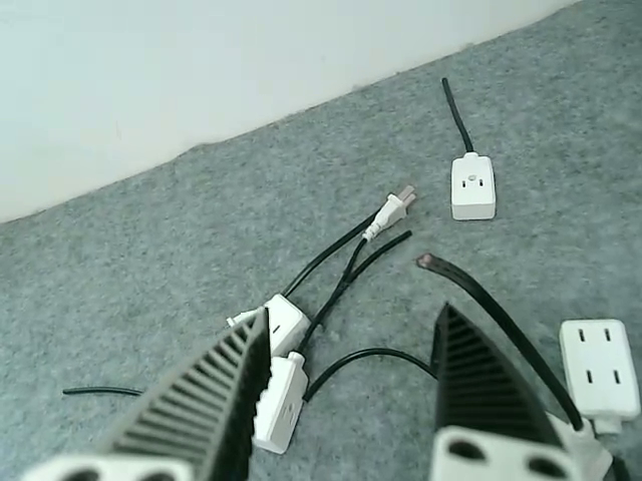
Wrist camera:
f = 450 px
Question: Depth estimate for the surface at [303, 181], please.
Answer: 0.417 m

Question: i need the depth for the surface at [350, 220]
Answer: 0.371 m

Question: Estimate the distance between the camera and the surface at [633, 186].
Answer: 0.316 m

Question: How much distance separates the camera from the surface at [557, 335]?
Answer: 0.269 m

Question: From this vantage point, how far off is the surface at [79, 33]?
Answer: 0.394 m

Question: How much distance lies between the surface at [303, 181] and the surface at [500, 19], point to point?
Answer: 0.267 m

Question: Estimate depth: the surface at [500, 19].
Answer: 0.464 m

